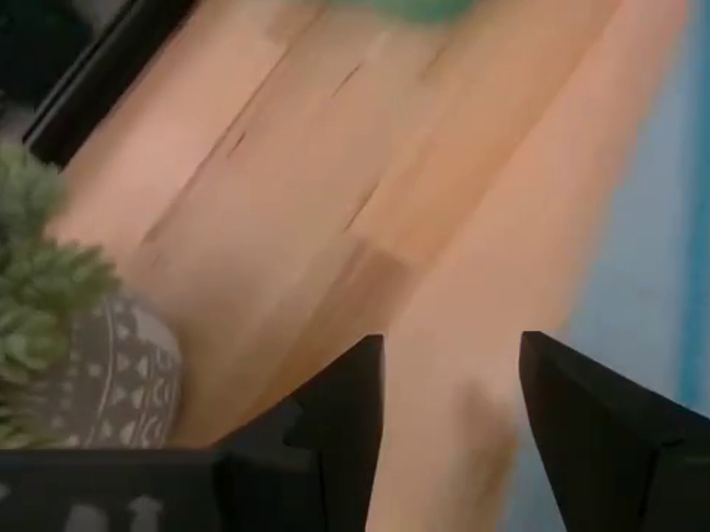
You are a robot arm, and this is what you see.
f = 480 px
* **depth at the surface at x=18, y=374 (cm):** 10.7
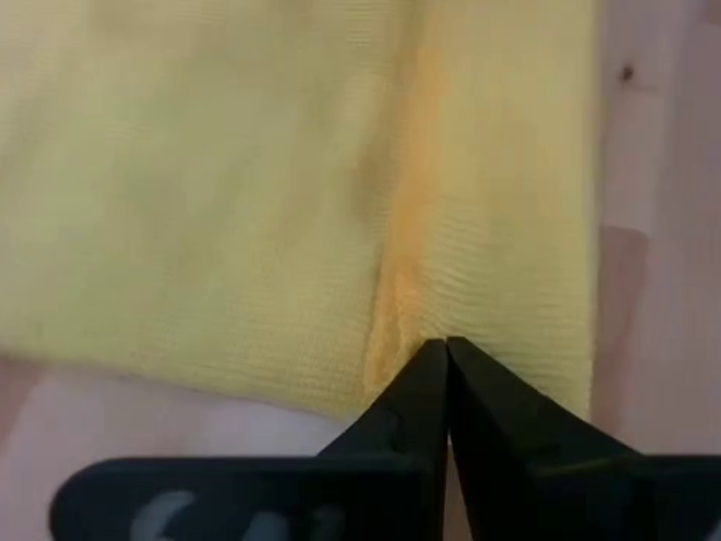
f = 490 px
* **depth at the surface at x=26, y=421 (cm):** 11.8
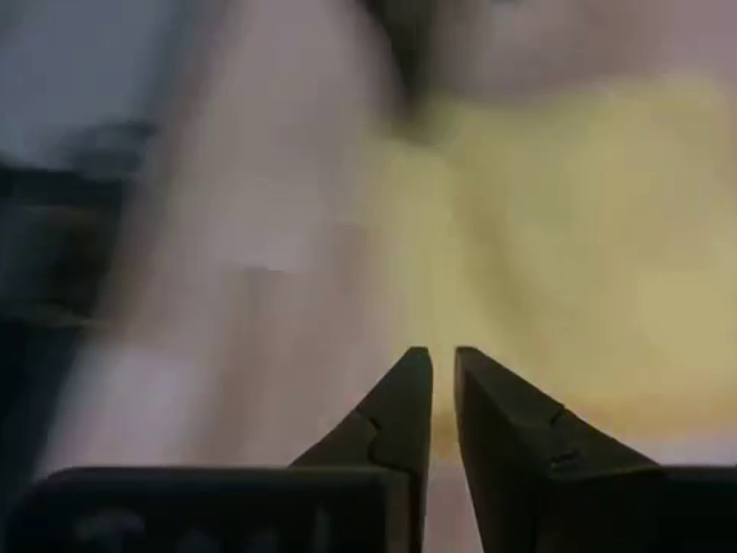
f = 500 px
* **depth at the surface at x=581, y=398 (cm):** 19.0
